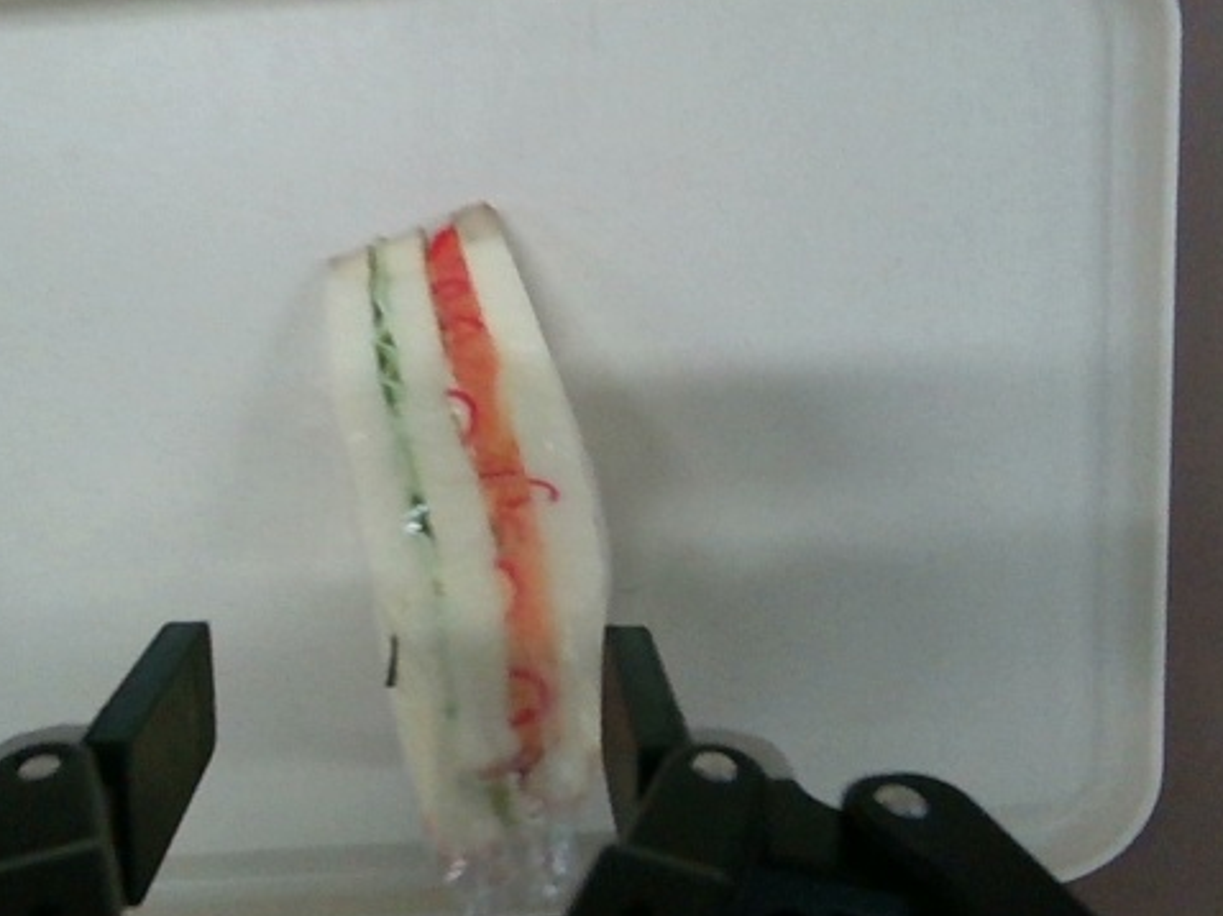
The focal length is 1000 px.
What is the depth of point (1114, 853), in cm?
28.7
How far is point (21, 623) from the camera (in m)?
0.28
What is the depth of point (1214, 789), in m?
0.29
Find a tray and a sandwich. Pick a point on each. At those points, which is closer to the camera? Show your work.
Tray: at (44, 231), depth ≈ 26.5 cm
Sandwich: at (466, 538), depth ≈ 20.5 cm
Compare the depths: 20.5 < 26.5
Answer: sandwich
